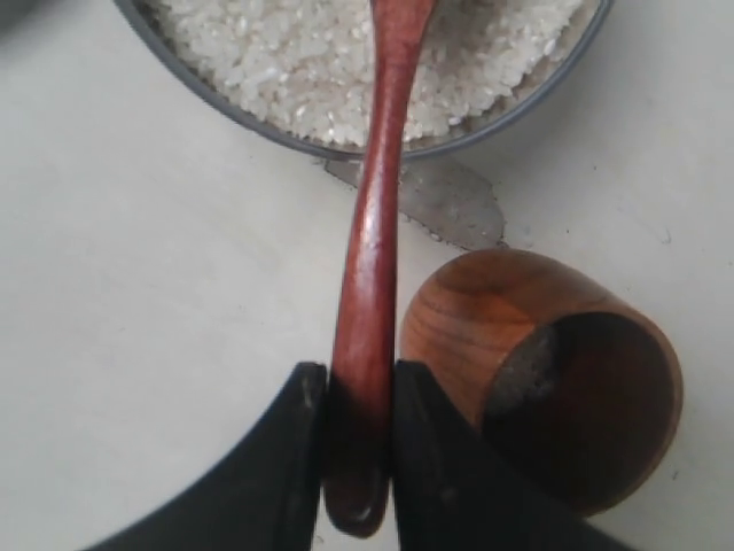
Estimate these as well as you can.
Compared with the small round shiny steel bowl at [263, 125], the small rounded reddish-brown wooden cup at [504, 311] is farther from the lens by 0.023 metres.
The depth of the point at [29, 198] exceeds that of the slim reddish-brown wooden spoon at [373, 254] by 0.077 metres.
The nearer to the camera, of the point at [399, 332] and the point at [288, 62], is the point at [288, 62].
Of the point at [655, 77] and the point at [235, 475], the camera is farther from the point at [655, 77].
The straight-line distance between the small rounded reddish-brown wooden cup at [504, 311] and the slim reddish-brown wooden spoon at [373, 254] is 0.066 metres.
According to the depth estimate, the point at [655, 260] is 0.249 metres from the camera.
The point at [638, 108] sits 0.233 metres from the camera.
